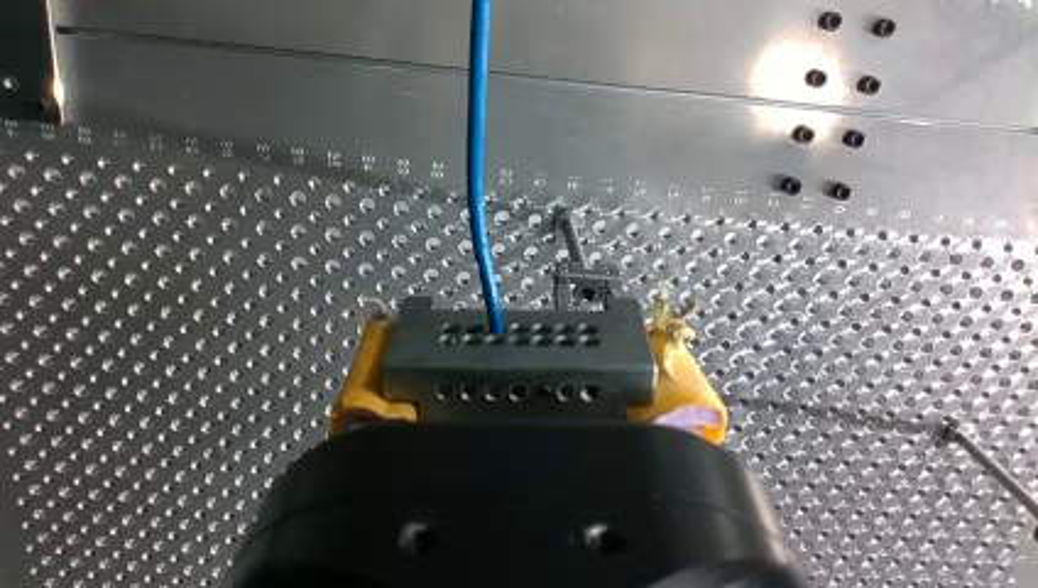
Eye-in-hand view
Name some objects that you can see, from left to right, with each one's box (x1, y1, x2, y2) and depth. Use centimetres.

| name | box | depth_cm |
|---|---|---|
| metal rod | [556, 208, 588, 270] | 43.5 |
| black screw | [857, 76, 881, 96] | 41.1 |
| metal rod | [943, 426, 1038, 517] | 50.0 |

